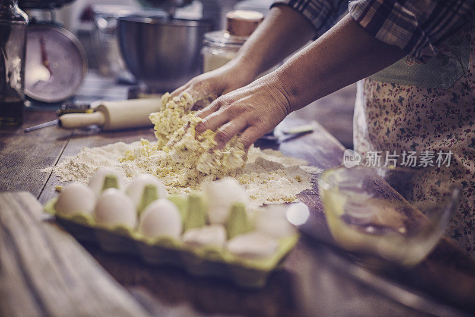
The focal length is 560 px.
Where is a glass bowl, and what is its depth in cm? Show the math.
Location: (387, 212)
Edge pixels: (323, 204), (450, 219)
Span in pixels = √((450 - 323)² + (219 - 204)²) = 128 px
Real span ≈ 16.0 cm
Depth = focal length · real span / span in pixels = 560 · 16.0 / 128 = 70.0 cm
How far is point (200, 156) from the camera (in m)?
0.834
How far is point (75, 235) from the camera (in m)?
0.668
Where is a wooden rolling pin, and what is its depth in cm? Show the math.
Location: (114, 115)
Edge pixels: (59, 123), (159, 109)
Span in pixels = √((159 - 59)² + (123 - 109)²) = 101 px
Real span ≈ 19.7 cm
Depth = focal length · real span / span in pixels = 560 · 19.7 / 101 = 109.2 cm
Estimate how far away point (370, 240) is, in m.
0.645
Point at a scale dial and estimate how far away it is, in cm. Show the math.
Location: (53, 63)
Edge pixels: (49, 24), (57, 101)
Span in pixels = √((57 - 49)² + (101 - 24)²) = 77 px
Real span ≈ 16.7 cm
Depth = focal length · real span / span in pixels = 560 · 16.7 / 77 = 121.5 cm
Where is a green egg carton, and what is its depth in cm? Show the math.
Location: (176, 250)
Edge pixels: (46, 211), (275, 268)
Span in pixels = √((275 - 46)² + (268 - 211)²) = 236 px
Real span ≈ 26.7 cm
Depth = focal length · real span / span in pixels = 560 · 26.7 / 236 = 63.4 cm
